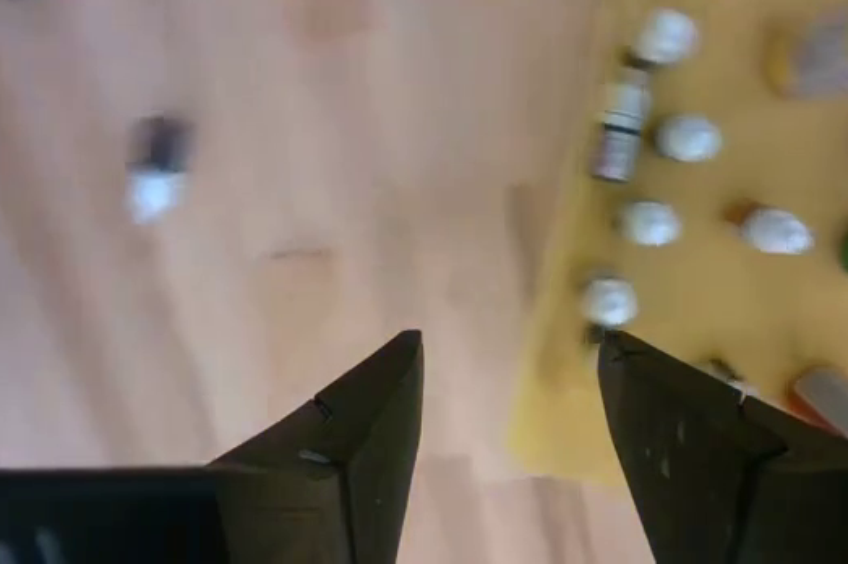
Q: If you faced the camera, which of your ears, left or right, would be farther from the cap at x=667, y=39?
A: Right.
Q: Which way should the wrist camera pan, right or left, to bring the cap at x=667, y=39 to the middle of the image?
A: Right.
